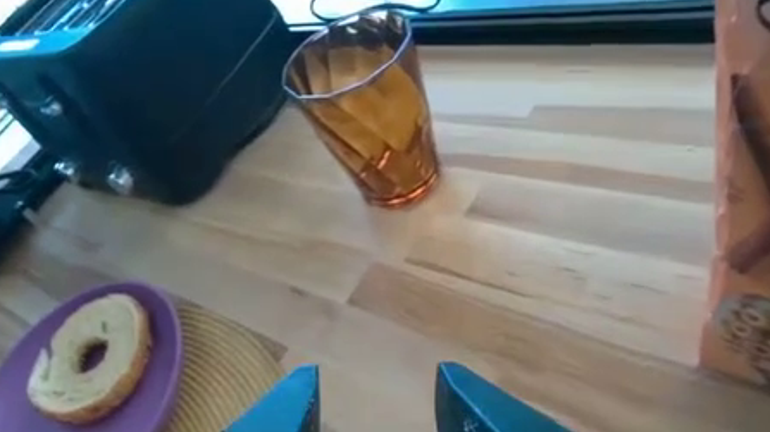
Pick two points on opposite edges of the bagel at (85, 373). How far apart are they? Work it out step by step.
Real size ≈ 10.3 cm
Opposite edges: (52, 417), (138, 303)
Apparent size = sqrt((138 - 52)^2 + (417 - 303)^2) = 143 px
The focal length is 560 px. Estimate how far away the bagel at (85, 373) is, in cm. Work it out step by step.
Depth = focal length * real size / apparent size = 560 * 10.3 / 143 = 40.3 cm
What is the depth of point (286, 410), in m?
0.08
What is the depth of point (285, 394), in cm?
8.9
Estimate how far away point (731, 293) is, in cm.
20.0
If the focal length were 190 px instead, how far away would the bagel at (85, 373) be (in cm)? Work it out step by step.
Depth = focal length * real size / apparent size = 190 * 10.3 / 143 = 13.7 cm
